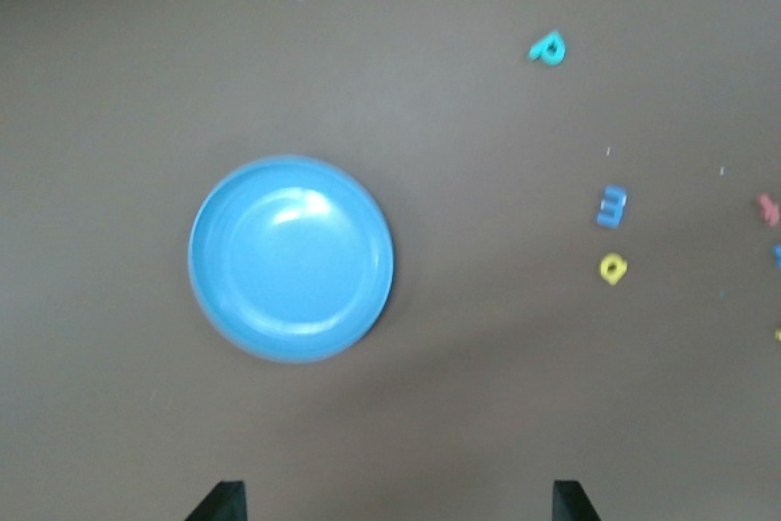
Which way should you move, and how far in each direction, so you point directly at the blue plate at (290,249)?
(A) left by 13 cm, down by 8 cm
(B) right by 13 cm, up by 8 cm
(C) left by 13 cm, up by 8 cm
(D) right by 13 cm, down by 8 cm

(C)

What's the forward offset of the blue plate from the fingertips along the tool axis?
(A) 78 cm
(B) 168 cm
(C) 361 cm
(D) 37 cm

(D)

